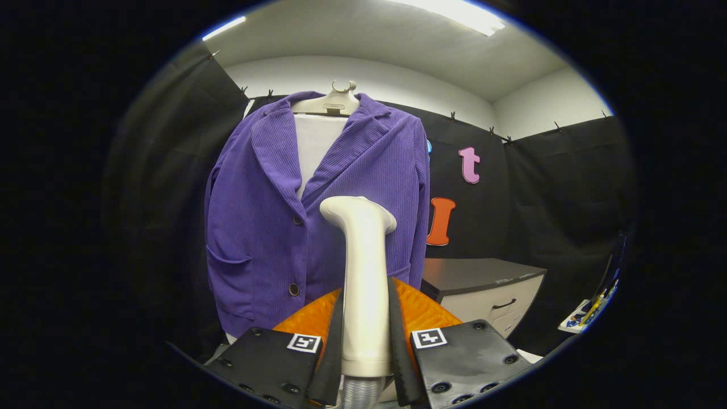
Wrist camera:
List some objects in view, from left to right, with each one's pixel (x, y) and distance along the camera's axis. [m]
1. purple corduroy jacket: [271, 252]; 0.266 m
2. white clothes hanger: [338, 103]; 0.353 m
3. orange letter: [437, 236]; 1.036 m
4. black curtain: [477, 228]; 1.058 m
5. white drawer cabinet: [499, 292]; 0.392 m

